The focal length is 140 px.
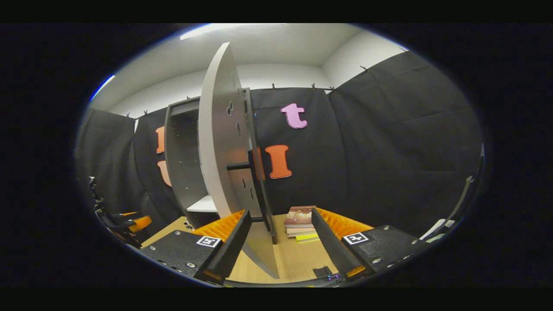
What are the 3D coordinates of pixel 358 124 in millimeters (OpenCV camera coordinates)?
(661, -321, 946)

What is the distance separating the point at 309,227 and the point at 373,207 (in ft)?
1.930

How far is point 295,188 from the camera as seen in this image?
107.9 cm

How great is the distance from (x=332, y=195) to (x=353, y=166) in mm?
340

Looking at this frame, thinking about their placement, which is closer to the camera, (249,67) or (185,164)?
(185,164)

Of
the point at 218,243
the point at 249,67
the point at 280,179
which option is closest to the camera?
the point at 218,243

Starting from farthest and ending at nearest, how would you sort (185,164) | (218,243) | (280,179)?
(280,179)
(185,164)
(218,243)

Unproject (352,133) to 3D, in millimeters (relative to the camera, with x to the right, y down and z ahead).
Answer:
(634, -242, 1018)

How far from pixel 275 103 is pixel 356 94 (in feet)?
2.377

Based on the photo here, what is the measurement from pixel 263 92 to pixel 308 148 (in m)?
0.728

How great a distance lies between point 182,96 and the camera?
1.479 metres

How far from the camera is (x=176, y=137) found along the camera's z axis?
1.830ft

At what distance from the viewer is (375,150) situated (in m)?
0.822

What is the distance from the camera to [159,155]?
93.6 centimetres

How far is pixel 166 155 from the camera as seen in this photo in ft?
1.538

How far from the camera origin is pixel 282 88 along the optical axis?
46.10 inches

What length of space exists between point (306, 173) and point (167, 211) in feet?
4.506

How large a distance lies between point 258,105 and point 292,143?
1.585 ft

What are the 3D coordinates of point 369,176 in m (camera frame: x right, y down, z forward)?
(0.713, 0.157, 0.886)

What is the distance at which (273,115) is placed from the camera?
3.660 ft

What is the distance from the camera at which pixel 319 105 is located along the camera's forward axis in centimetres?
116.5

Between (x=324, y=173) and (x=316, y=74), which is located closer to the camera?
(x=324, y=173)
